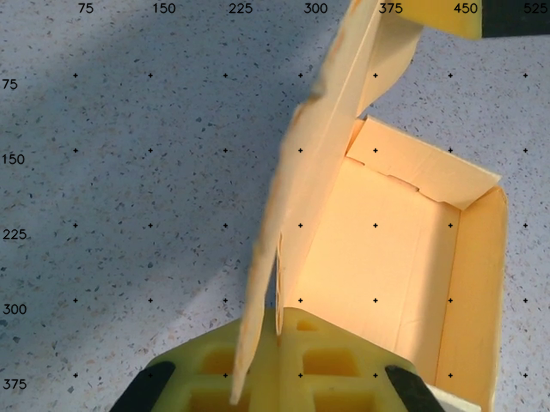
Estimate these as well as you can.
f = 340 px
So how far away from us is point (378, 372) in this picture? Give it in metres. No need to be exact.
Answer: The scene depth at point (378, 372) is 0.06 m.
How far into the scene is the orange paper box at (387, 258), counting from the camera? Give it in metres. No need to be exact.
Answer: From the lens, the orange paper box at (387, 258) is about 0.23 m away.
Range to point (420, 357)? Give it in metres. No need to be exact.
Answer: Along the camera's viewing axis, point (420, 357) is 0.21 m out.
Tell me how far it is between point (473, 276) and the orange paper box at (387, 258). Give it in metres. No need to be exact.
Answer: A string stretched from point (473, 276) to the orange paper box at (387, 258) would measure 0.05 m.
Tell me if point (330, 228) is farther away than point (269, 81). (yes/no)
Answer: No
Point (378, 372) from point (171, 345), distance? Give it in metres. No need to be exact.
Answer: Point (378, 372) and point (171, 345) are 0.16 m apart.
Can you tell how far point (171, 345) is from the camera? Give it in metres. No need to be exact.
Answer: In this image, the depth of point (171, 345) is roughly 0.19 m.
